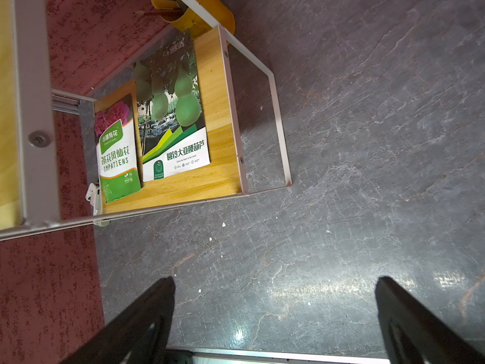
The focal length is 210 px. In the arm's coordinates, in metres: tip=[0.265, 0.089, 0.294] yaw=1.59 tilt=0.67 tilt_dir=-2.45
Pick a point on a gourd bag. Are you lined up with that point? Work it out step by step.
Gourd bag: pixel (174, 115)
Spot straight below the gripper: (349, 210)
Gap right in the image ≈ -0.205 m
Gap up in the image ≈ 0.128 m
Image right, in the arm's axes = (cos(yaw), sin(yaw)) = (cos(1.59), sin(1.59)) = (-0.019, 1.000)
Image up, in the arm's axes = (-sin(yaw), cos(yaw)) = (-1.000, -0.019)
Move = gap right × image right + gap up × image up = -0.205 × (-0.019, 1.000) + 0.128 × (-1.000, -0.019) = (-0.124, -0.207) m
New position = tip + move = (0.265, 0.089) + (-0.124, -0.207) = (0.141, -0.118) m
Distance to move = √((-0.124)² + (-0.207)²) = 0.241 m
Lined up (within 0.02 m)? 0.241 ≥ 0.02, so no
